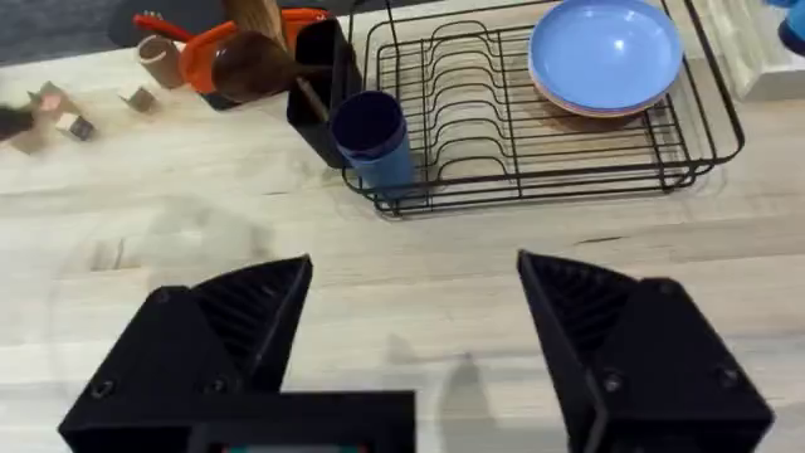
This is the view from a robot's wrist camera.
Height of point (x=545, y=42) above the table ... 1.9 inches.
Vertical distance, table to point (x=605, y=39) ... 1.5 inches.
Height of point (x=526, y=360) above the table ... 0.0 inches.
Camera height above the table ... 19.9 inches.
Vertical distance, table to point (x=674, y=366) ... 15.7 inches.
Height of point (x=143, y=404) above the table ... 16.5 inches.
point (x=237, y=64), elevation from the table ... 8.7 inches.
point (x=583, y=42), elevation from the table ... 1.6 inches.
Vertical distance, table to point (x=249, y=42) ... 8.8 inches.
